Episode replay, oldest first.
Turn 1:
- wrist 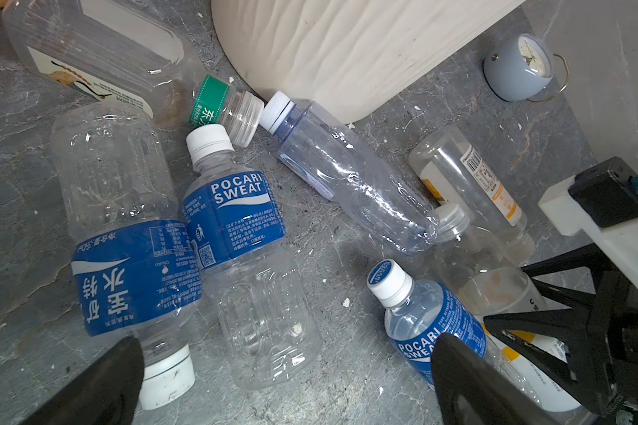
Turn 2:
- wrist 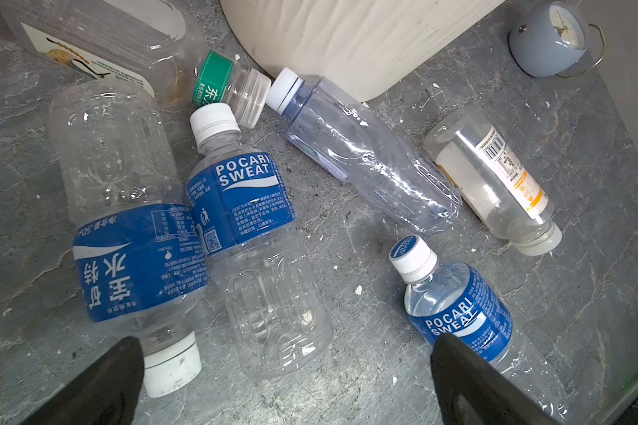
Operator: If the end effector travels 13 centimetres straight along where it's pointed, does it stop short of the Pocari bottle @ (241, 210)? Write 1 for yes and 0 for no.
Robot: 0
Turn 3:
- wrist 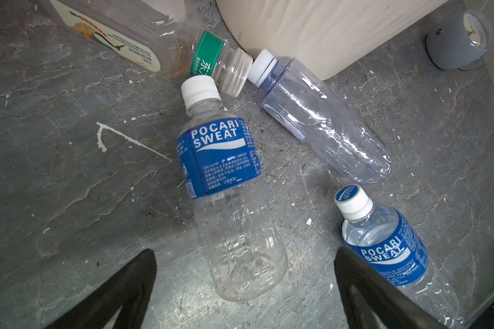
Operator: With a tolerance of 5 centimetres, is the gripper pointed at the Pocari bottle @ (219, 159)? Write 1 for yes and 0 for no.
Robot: 1
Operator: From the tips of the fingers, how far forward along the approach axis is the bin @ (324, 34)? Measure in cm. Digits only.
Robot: 12.8
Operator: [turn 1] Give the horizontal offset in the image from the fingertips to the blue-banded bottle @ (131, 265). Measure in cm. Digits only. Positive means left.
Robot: 8.1
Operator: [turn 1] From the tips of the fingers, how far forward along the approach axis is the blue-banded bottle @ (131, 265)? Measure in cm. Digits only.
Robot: 6.0
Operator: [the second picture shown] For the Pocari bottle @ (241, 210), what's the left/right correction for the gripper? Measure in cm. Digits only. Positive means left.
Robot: 2.5
